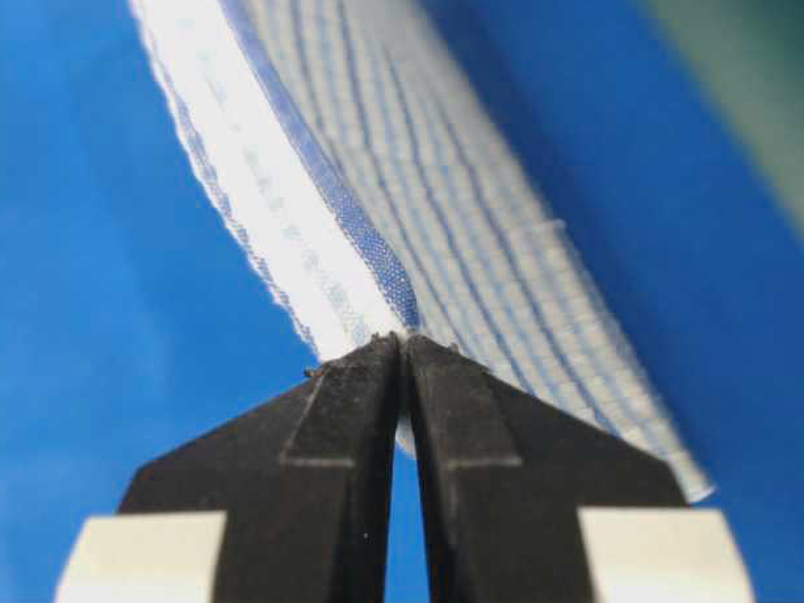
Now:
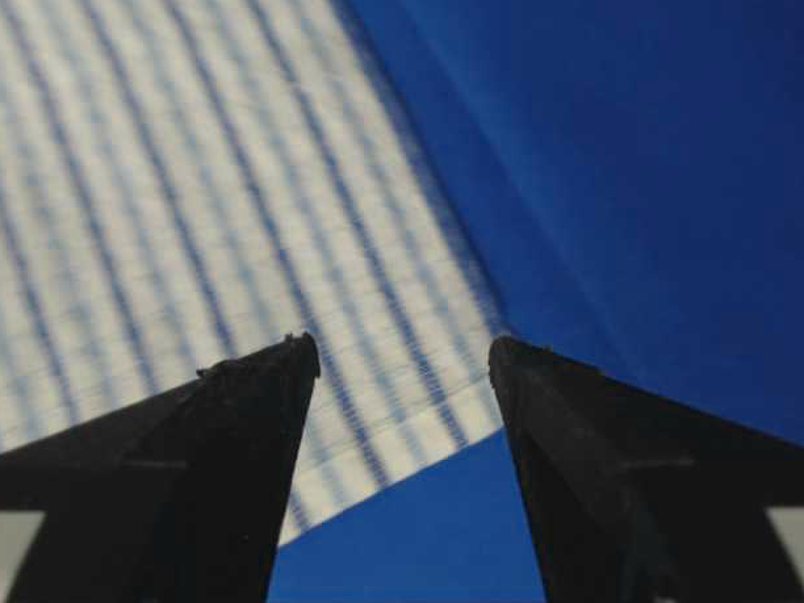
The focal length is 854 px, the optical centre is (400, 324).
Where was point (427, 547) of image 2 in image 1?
out of view
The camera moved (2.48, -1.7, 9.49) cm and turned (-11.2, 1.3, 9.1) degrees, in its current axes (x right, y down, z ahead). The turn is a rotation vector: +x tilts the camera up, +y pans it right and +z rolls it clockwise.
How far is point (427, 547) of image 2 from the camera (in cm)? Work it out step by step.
In image 1: out of view, so can't triangulate
Estimated depth ≈ 26.7 cm
